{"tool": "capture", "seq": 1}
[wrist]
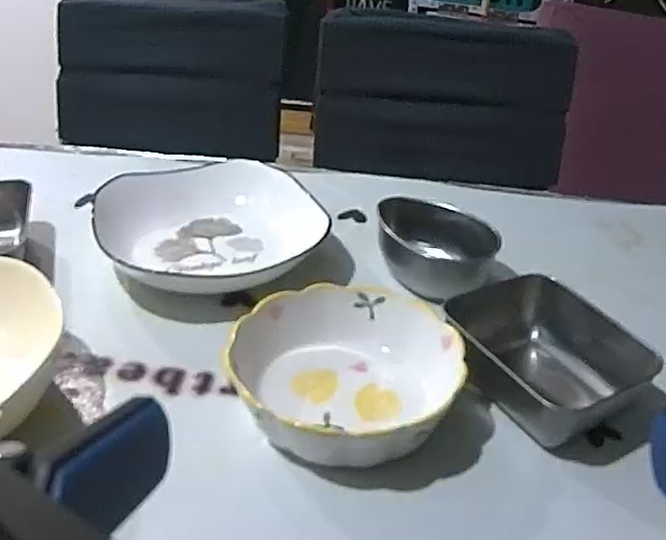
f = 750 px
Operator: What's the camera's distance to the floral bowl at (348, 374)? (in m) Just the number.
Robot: 0.489
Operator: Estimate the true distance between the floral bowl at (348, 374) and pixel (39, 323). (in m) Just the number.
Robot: 0.206
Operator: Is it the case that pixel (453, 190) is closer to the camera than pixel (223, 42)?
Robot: Yes
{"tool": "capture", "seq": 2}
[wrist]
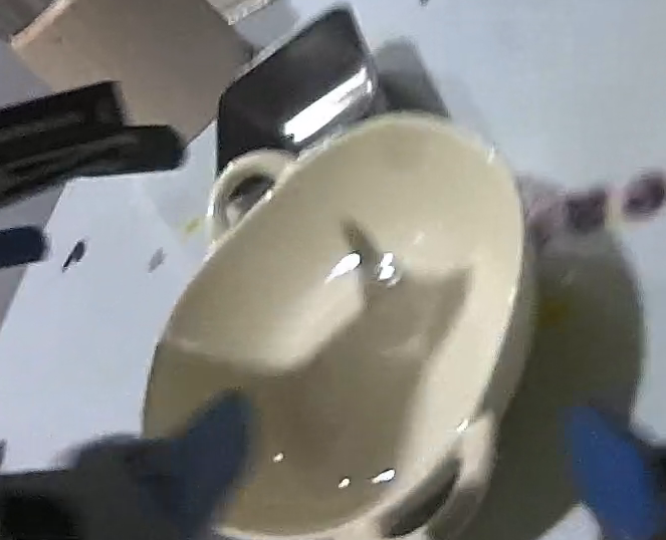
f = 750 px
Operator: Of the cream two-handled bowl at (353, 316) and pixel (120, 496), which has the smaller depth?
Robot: pixel (120, 496)
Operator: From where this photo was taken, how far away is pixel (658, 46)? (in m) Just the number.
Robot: 0.327
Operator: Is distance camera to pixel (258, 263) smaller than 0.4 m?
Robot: Yes
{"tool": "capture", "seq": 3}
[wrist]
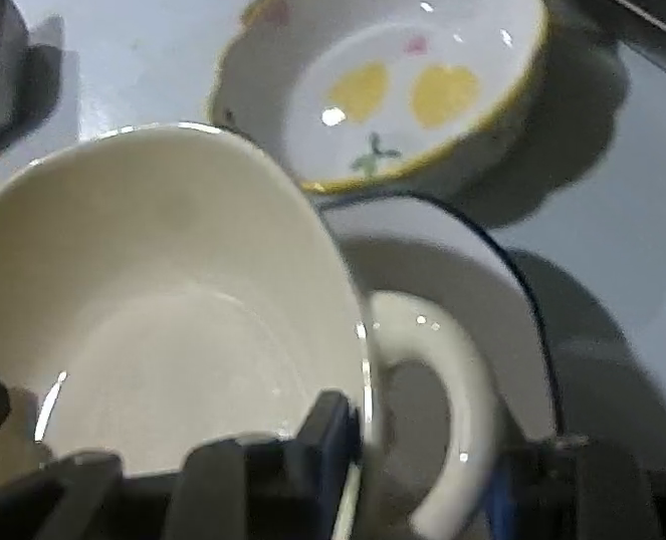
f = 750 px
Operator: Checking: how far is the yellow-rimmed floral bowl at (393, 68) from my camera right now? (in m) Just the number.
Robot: 0.343
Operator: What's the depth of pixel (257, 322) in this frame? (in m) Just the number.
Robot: 0.201
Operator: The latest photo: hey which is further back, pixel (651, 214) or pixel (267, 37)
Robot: pixel (267, 37)
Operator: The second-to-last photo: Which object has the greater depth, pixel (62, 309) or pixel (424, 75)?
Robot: pixel (62, 309)
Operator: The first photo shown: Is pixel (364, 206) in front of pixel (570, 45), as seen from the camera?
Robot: Yes
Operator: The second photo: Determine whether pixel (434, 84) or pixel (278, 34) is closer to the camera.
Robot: pixel (434, 84)
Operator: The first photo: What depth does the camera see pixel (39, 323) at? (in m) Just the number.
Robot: 0.456
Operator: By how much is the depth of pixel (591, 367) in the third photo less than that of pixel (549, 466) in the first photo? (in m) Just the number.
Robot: 0.187
